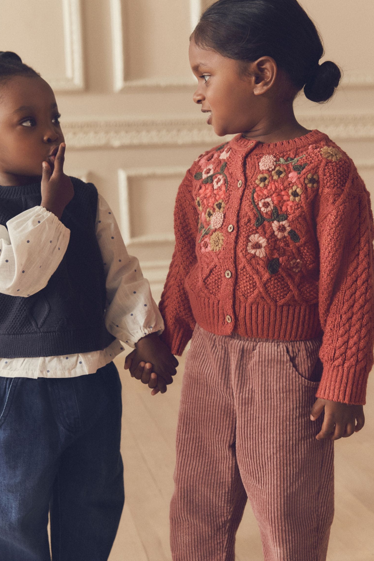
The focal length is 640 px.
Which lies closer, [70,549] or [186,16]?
[70,549]

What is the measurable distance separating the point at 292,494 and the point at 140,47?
206 cm

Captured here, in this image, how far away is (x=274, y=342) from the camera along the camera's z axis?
90 centimetres

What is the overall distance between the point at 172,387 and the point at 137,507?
2.69ft

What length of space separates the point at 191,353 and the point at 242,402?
14 centimetres

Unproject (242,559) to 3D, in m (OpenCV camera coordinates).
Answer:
(0.11, 0.55, 1.25)

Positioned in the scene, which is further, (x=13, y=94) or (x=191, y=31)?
(x=191, y=31)

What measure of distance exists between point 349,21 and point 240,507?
2251 millimetres

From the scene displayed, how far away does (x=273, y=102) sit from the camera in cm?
88

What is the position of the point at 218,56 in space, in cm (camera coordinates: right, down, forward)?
(4, -30, 87)

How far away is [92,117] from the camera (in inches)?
99.1

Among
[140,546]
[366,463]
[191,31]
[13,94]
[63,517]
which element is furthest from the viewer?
[191,31]

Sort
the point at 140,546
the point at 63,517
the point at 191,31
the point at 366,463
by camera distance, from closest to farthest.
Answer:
the point at 63,517 < the point at 140,546 < the point at 366,463 < the point at 191,31

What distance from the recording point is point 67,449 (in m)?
1.00

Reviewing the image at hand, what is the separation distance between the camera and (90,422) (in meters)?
0.96

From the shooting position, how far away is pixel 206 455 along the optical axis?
99 cm

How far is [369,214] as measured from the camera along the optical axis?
89cm

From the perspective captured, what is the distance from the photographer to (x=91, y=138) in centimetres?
252

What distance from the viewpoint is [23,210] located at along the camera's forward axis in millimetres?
904

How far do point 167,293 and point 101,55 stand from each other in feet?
5.58

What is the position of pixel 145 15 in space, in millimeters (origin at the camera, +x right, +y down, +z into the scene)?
(-161, -1029, 2499)

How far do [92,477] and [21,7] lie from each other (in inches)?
78.9

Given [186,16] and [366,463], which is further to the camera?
[186,16]
